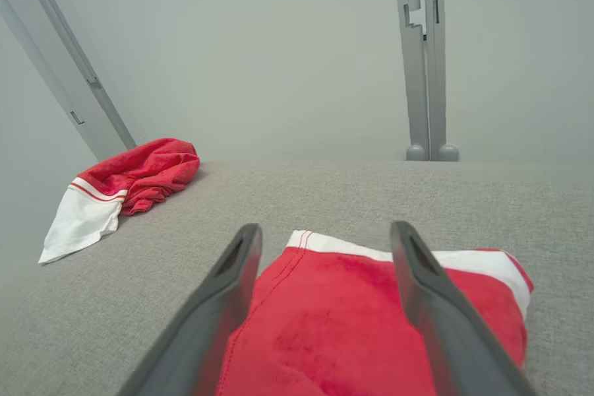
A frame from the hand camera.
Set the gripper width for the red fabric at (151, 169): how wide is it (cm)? 13.9cm.
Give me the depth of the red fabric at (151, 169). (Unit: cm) 49.1cm.
